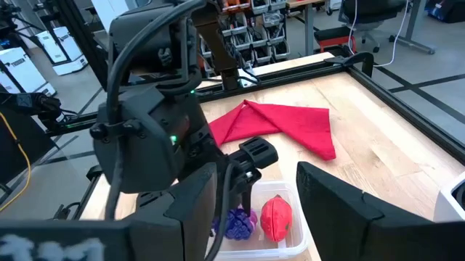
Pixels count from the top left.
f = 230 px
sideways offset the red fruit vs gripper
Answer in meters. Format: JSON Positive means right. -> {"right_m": 0.055}
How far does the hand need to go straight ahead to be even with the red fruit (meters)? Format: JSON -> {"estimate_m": 0.189}
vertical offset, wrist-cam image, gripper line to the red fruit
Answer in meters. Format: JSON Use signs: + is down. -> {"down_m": 0.179}
